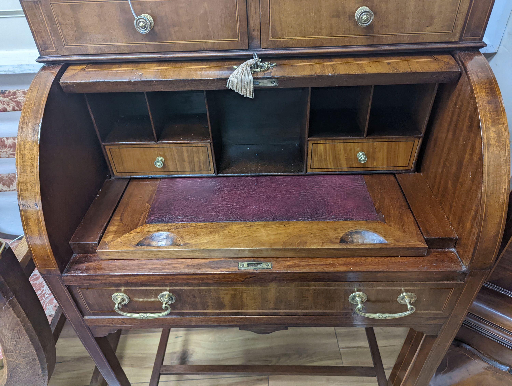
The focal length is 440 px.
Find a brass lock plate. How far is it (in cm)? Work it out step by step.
Position in the image: (254, 265)
Edges: (238, 265), (271, 265)
Apparent span = 271 - 238 = 33 px
Physical span ≈ 6.0 cm
Depth = focal length · physical span / apparent span = 440 · 6.0 / 33 = 80.0 cm
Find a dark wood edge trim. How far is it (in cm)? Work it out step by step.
Position in the image: (260, 53)
Edges: (39, 59), (484, 43)
Apparent span = √((484 - 39)² + (59 - 43)²) = 445 px
Physical span ≈ 81.6 cm
Depth = focal length · physical span / apparent span = 440 · 81.6 / 445 = 80.7 cm
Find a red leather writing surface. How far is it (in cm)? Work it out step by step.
Position in the image: (260, 199)
Edges: (154, 201), (371, 199)
Apparent span = √((371 - 154)² + (201 - 199)²) = 217 px
Physical span ≈ 44.5 cm
Depth = focal length · physical span / apparent span = 440 · 44.5 / 217 = 90.2 cm
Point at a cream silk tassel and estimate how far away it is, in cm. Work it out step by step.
Position in the image: (242, 80)
Edges: (241, 94), (246, 61)
Apparent span = √((246 - 241)² + (94 - 61)²) = 33 px
Physical span ≈ 5.9 cm
Depth = focal length · physical span / apparent span = 440 · 5.9 / 33 = 78.7 cm
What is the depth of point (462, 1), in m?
0.751
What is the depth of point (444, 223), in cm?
82.2
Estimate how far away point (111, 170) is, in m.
0.966
